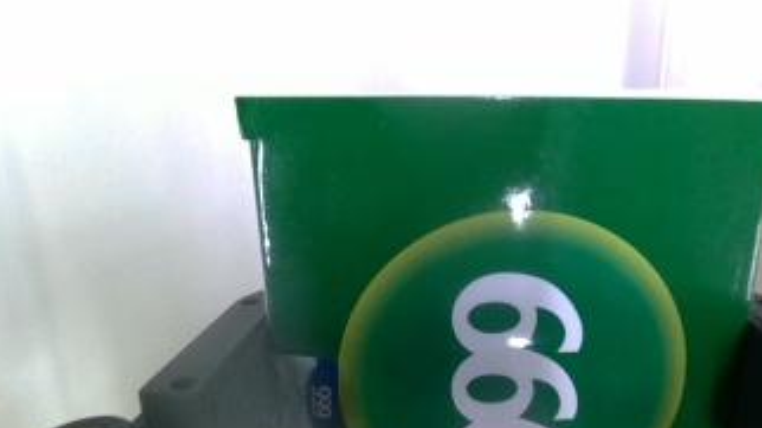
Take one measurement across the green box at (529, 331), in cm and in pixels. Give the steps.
Real size: about 7.2 cm
Endpoints: (273, 331), (741, 331)
Apparent size = 741 - 273 = 468 px
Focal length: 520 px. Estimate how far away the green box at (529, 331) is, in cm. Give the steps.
Distance = focal length * real size / apparent size = 520 * 7.2 / 468 = 8.0 cm
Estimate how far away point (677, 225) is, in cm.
7.3
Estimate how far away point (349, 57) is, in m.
0.197
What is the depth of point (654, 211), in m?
0.072
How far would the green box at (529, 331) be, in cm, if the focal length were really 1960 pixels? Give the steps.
Distance = focal length * real size / apparent size = 1960 * 7.2 / 468 = 30.2 cm
